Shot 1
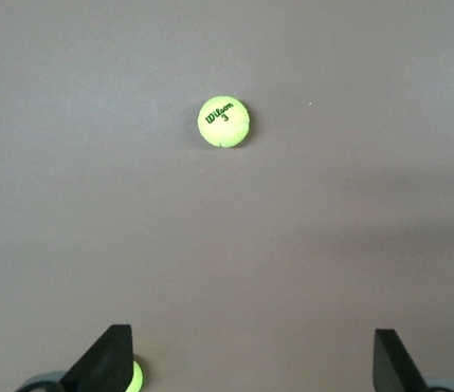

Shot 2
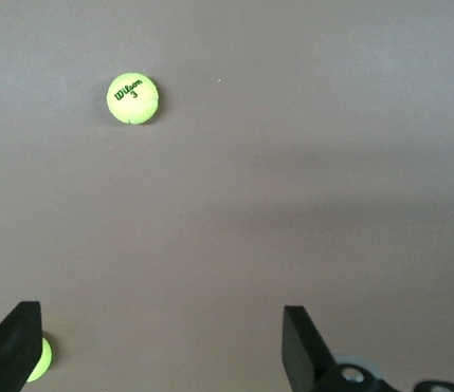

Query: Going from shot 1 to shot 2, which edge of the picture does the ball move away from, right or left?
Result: Right.
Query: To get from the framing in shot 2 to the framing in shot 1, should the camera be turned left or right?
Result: Left.
